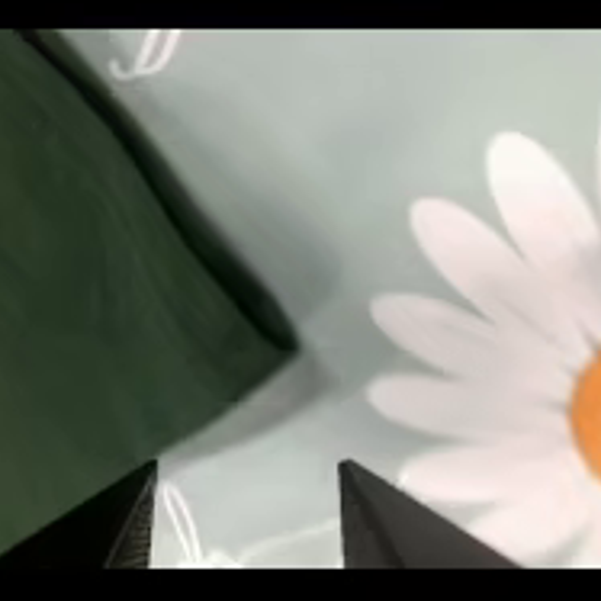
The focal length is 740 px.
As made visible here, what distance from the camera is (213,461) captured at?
0.211 metres

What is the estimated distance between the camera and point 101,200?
0.189m

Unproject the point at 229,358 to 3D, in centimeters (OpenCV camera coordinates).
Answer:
(-1.9, 1.5, 19.3)

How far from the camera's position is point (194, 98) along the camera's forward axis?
0.547 ft

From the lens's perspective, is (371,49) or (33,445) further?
(33,445)

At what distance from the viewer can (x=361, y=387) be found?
0.589ft

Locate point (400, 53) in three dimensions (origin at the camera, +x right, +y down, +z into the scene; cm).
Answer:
(1.9, -4.7, 14.5)

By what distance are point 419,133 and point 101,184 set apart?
83 millimetres

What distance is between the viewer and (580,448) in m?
0.162

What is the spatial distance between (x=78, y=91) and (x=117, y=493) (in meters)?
0.097

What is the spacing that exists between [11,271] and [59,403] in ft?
0.148

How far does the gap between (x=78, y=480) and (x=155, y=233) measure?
10.2 cm

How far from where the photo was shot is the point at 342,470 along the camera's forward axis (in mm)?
190

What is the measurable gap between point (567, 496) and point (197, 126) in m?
0.118

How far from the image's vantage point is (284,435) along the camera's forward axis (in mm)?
196

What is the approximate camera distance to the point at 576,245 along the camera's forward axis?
0.478 ft

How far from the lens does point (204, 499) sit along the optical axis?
8.65 inches

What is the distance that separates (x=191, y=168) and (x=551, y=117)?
79 millimetres

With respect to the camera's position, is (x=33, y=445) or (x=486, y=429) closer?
(x=486, y=429)

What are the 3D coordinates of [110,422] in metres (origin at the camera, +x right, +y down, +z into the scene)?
(-0.058, 0.038, 0.222)

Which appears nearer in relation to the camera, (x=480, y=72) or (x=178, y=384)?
(x=480, y=72)
